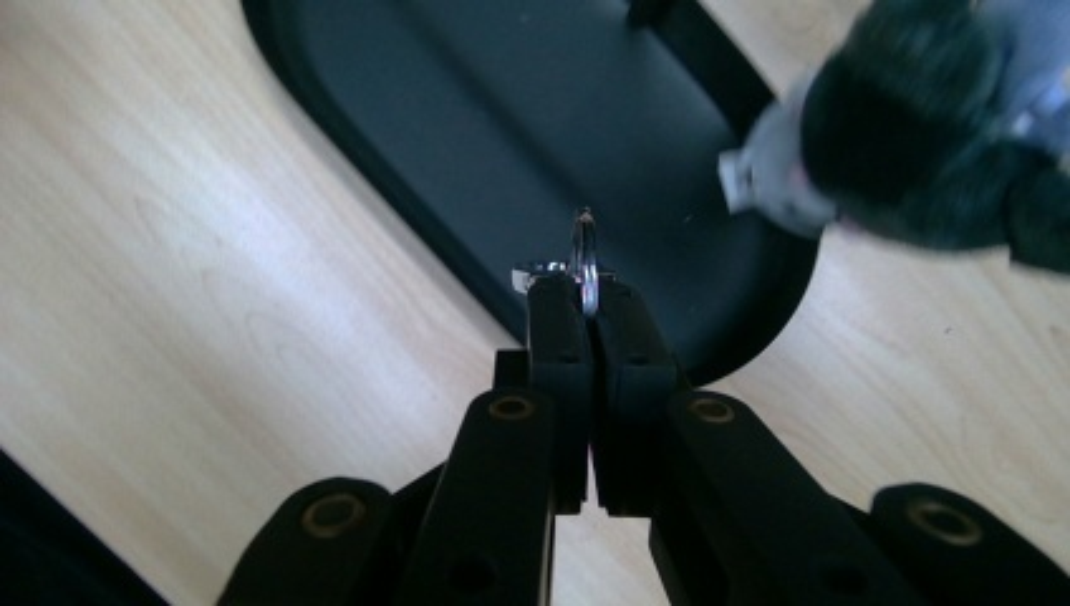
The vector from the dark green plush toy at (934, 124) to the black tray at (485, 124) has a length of 184 millimeters.
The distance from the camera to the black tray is 258 millimeters.
